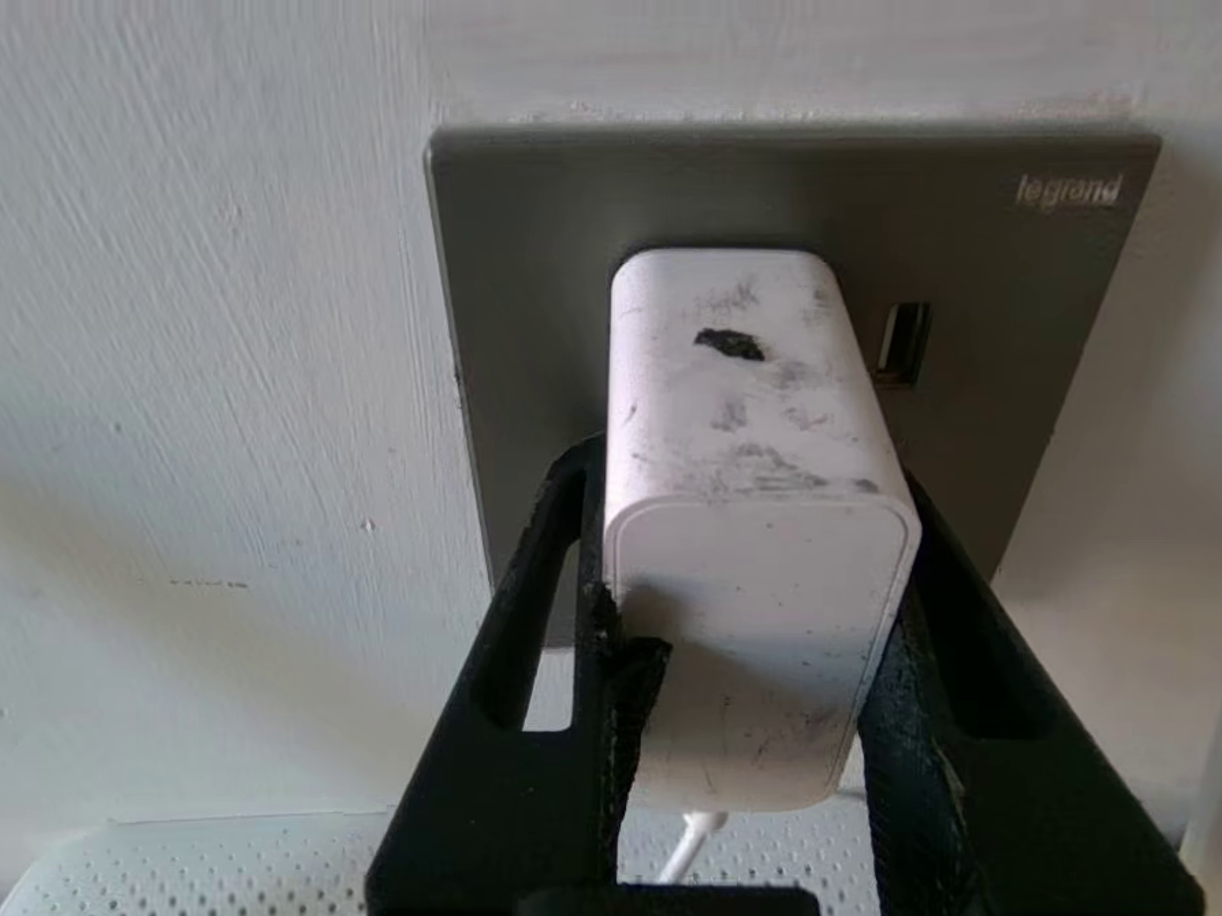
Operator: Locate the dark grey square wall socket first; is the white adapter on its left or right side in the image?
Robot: left
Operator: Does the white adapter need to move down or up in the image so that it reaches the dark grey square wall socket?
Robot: up
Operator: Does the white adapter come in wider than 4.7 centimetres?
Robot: nope
